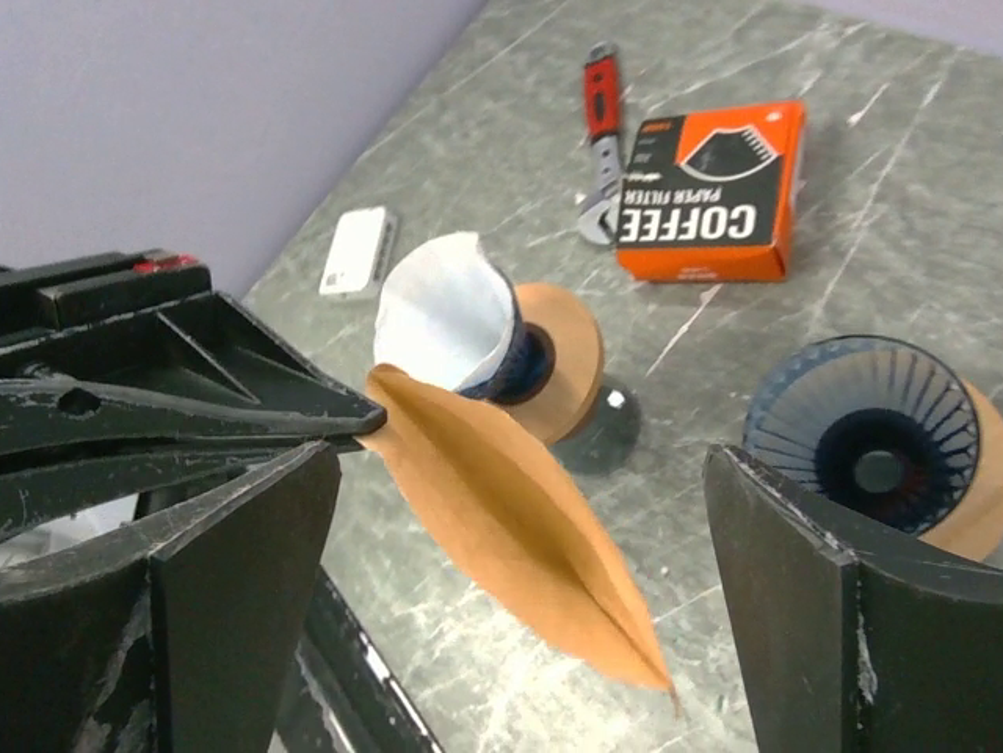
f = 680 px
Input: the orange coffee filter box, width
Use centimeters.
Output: 14.1cm
